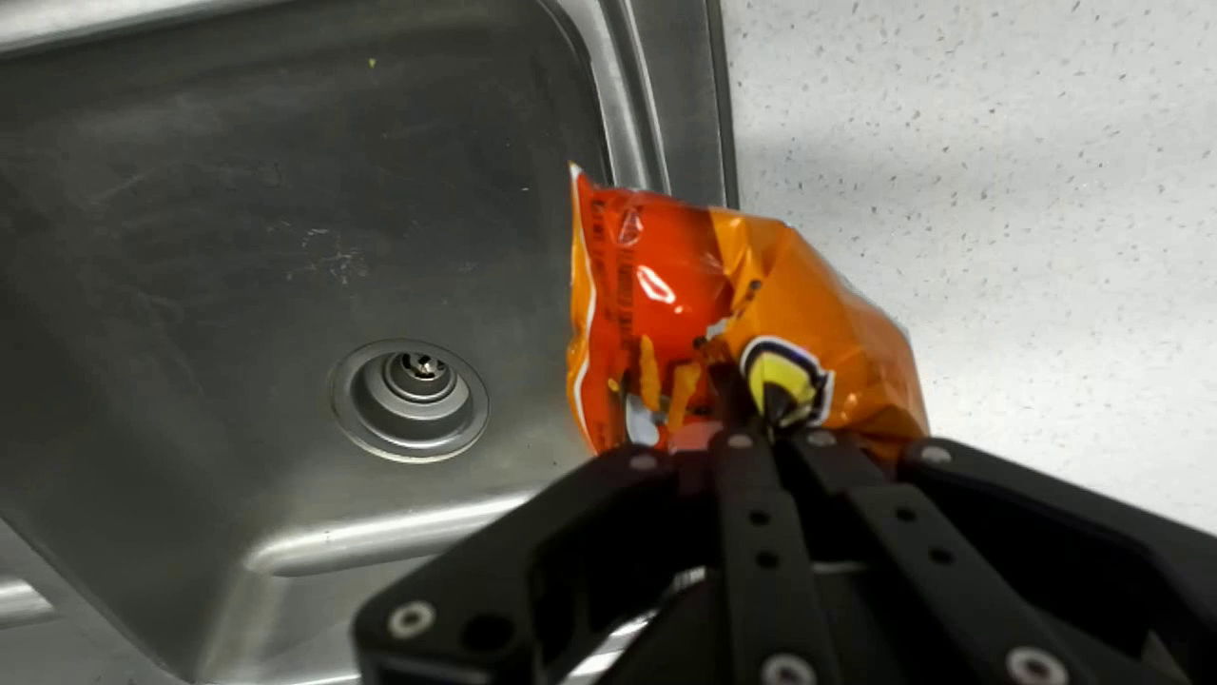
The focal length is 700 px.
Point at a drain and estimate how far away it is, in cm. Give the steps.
Location: (407, 391)
Edges: (331, 401), (488, 401)
Span in the image = 488 - 331 = 157 px
True span ≈ 11.4 cm
Distance = focal length * true span / span in the image = 700 * 11.4 / 157 = 50.8 cm
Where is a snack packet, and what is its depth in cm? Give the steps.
Location: (704, 286)
Edges: (571, 309), (883, 313)
Span in the image = sqrt((883 - 571)^2 + (313 - 309)^2) = 312 px
True span ≈ 7.0 cm
Distance = focal length * true span / span in the image = 700 * 7.0 / 312 = 15.7 cm
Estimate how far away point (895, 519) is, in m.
0.096
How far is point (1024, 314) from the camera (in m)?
0.340
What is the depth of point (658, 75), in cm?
26.2
